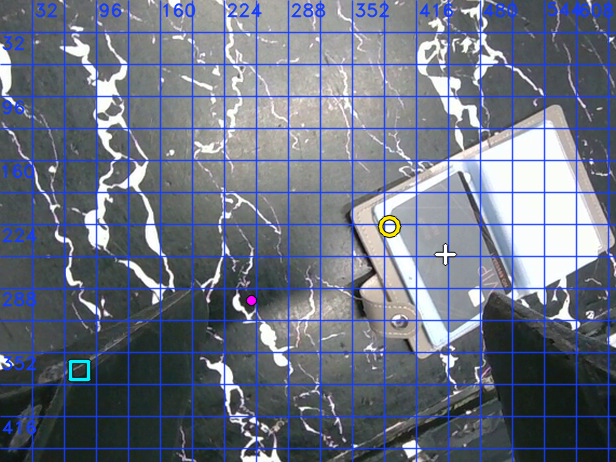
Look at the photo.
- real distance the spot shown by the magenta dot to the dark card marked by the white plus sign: 0.12 m
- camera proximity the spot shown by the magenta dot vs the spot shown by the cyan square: the spot shown by the cyan square
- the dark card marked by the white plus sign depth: 0.28 m
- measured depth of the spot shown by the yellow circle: 0.27 m
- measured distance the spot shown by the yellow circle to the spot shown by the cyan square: 0.21 m
